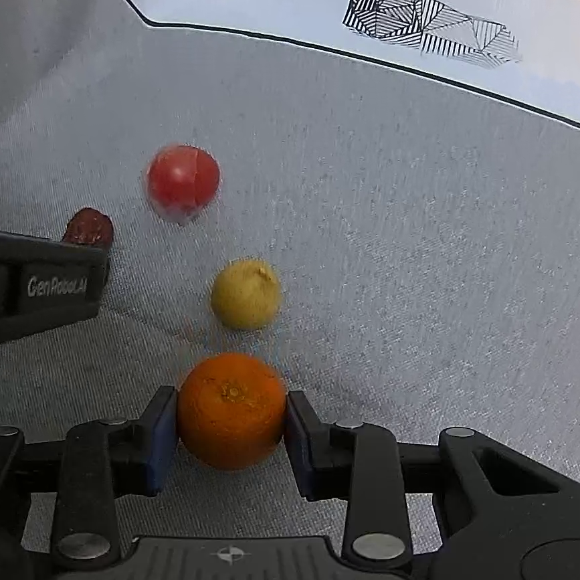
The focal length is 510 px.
Q1. Taking the grey cloth at pixel (484, 265) as the reference point, is the yellow fruit at pixel (245, 292) to the right or to the left in the picture?
A1. left

Q2. I need the grey cloth at pixel (484, 265) at the red fruit at pixel (182, 178). Do I move it left or right in the picture?
A2. left

Q3. In terms of width, is the red fruit at pixel (182, 178) larger than 2 cm?
A3. yes

Q4. Does the yellow fruit at pixel (245, 292) have a width above 5.7 cm?
A4. no

